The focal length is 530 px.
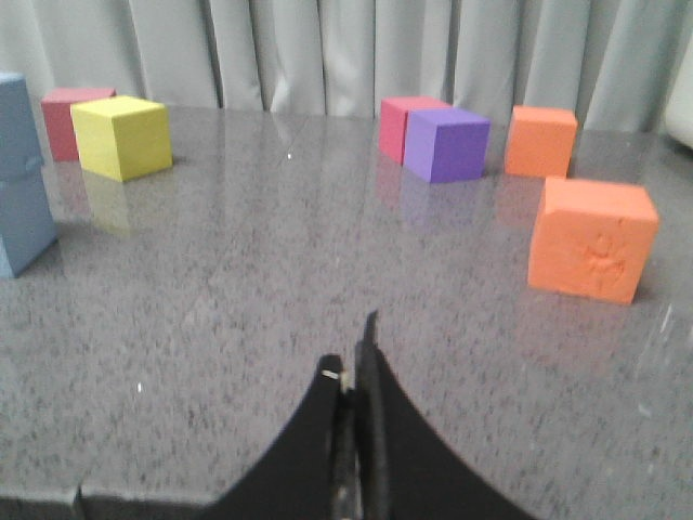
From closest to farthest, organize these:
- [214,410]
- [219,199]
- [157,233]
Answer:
[214,410] → [157,233] → [219,199]

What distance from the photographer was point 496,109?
743 mm

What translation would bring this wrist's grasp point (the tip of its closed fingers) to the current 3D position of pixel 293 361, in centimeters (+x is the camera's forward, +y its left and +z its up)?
(15.9, 2.8, -2.7)

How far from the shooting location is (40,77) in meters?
0.786

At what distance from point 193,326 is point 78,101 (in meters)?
0.329

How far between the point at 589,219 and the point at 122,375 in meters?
0.272

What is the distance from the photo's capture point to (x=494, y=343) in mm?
295

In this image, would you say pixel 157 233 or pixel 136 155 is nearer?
pixel 157 233

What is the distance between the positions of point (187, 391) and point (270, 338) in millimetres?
54

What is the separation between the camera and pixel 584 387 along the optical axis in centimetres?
26.7

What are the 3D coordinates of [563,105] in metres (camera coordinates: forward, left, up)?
(0.736, -0.302, 0.194)

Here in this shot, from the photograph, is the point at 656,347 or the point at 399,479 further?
the point at 656,347

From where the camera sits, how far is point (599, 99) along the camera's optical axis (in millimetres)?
723

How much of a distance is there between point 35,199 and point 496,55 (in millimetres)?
578

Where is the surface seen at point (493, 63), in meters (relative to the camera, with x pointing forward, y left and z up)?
(0.710, -0.199, 0.244)

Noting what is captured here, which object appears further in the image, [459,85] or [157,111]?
[459,85]

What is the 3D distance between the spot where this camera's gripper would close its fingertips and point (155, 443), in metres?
0.144

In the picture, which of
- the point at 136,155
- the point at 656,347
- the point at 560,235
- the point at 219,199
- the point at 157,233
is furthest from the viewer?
the point at 136,155

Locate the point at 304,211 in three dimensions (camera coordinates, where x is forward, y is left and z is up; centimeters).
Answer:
(44.8, 3.2, 3.0)

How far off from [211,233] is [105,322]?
4.81 inches

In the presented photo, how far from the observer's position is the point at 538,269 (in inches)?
13.55

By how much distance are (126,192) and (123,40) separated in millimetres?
383

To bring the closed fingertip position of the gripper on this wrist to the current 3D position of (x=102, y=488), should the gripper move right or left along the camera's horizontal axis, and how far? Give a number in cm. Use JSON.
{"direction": "left", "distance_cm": 9.4}

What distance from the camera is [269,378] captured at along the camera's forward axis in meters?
0.263

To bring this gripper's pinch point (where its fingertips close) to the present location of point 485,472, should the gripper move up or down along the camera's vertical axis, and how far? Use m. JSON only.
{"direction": "down", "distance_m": 0.059}

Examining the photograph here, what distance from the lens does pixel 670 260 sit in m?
0.393

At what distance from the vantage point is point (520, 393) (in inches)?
10.24
